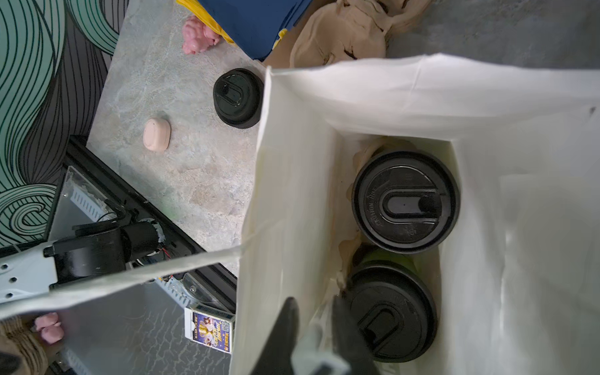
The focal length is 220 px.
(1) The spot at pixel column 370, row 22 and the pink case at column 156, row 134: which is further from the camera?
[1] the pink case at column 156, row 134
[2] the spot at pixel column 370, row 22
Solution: [1] the pink case at column 156, row 134
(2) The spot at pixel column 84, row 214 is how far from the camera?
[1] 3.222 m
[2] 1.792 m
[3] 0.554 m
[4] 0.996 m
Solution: [3] 0.554 m
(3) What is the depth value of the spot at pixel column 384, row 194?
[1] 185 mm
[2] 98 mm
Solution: [1] 185 mm
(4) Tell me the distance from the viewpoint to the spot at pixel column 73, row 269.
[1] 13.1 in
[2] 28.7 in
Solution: [1] 13.1 in
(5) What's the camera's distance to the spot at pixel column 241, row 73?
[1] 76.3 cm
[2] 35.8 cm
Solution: [2] 35.8 cm
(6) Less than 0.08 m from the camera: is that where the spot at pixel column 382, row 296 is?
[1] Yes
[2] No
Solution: [2] No
